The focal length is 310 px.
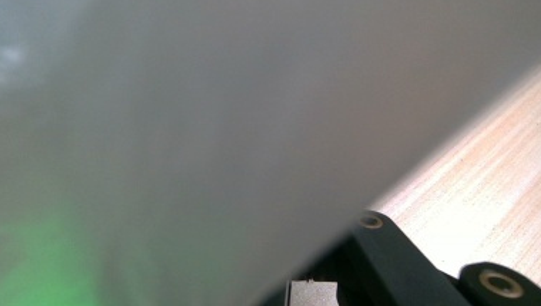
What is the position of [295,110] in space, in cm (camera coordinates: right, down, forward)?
(1.3, -2.2, 16.0)

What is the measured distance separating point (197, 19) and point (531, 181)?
0.628 ft

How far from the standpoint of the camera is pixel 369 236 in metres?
0.066

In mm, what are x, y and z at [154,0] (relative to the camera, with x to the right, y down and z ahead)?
(-69, -90, 185)

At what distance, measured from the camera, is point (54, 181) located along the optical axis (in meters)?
0.140

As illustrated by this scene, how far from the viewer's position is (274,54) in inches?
6.80

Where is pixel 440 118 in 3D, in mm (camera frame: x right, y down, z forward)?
(87, -17, 156)

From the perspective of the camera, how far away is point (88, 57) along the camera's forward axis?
0.571 feet

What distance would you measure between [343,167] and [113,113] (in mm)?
121

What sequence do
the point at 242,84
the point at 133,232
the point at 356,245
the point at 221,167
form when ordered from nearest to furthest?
the point at 356,245
the point at 133,232
the point at 221,167
the point at 242,84

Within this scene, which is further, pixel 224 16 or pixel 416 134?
pixel 224 16

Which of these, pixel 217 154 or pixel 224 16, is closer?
pixel 217 154

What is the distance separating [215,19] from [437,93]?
0.131 m

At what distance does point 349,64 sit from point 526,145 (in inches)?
3.82

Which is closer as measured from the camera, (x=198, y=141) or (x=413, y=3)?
(x=198, y=141)

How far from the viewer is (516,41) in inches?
7.11

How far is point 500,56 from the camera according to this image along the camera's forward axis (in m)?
0.177

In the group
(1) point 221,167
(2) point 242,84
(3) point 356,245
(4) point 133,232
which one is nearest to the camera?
(3) point 356,245

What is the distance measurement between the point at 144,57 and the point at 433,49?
0.536ft

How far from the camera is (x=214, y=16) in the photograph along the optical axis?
0.181 metres

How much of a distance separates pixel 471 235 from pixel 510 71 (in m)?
0.109

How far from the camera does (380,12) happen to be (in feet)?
0.614

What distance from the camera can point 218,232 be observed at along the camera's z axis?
12.2cm
